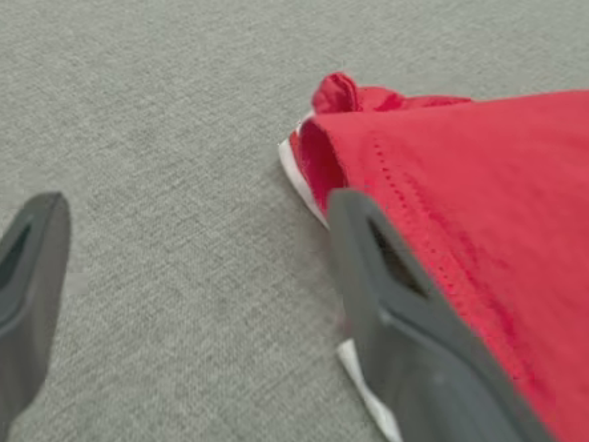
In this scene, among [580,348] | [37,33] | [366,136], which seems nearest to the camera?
[580,348]

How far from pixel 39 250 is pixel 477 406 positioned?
0.183 ft

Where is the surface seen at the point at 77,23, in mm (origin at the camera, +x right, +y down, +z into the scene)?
(-95, -86, 274)

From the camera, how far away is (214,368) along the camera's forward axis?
6.43 inches

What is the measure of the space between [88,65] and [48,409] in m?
0.146

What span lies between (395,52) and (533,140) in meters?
0.133

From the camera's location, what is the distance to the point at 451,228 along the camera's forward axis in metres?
0.173

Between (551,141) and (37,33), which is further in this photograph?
(37,33)

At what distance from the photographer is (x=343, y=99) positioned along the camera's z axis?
0.214 metres

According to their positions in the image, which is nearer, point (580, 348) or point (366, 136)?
point (580, 348)

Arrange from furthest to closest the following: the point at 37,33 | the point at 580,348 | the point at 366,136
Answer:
1. the point at 37,33
2. the point at 366,136
3. the point at 580,348

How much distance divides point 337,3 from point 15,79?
0.182 metres

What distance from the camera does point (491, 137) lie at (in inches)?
7.53

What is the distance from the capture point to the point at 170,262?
182 mm

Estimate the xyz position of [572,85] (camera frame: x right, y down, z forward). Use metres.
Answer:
(0.132, -0.065, 0.327)

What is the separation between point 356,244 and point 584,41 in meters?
0.339

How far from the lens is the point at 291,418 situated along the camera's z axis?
0.525ft

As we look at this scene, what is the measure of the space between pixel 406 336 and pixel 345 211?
24 mm

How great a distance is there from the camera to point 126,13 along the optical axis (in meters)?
0.289

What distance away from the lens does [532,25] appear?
384mm

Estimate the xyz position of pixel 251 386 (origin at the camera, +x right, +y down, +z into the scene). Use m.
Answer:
(-0.011, 0.039, 0.163)

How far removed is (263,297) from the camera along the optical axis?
0.598 ft
